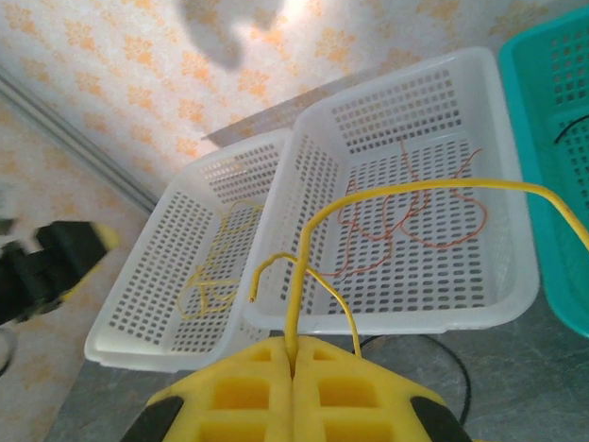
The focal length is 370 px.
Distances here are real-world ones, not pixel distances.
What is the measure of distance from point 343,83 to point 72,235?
1.341 ft

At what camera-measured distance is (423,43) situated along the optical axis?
47.5 cm

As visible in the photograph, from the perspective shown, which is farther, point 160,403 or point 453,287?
point 453,287

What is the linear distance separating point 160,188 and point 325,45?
20.87 inches

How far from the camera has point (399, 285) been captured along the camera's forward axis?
0.41m

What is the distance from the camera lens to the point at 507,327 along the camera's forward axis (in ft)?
1.10

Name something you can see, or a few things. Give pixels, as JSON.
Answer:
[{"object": "reddish-pink cable", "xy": [406, 225]}]

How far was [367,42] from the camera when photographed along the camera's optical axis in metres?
0.49

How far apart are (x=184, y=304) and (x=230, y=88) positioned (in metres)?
0.35

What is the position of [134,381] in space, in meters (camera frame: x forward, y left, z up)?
(0.551, 0.239, -0.239)

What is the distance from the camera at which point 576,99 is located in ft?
1.37

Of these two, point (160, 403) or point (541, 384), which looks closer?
point (160, 403)

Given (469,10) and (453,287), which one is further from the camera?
(469,10)

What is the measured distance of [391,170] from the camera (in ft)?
1.72

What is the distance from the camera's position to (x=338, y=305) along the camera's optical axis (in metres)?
0.44

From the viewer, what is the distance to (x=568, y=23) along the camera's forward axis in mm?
376

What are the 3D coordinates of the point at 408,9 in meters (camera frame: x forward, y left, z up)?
(0.447, -0.140, 0.259)

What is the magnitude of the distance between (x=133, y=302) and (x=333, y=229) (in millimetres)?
310
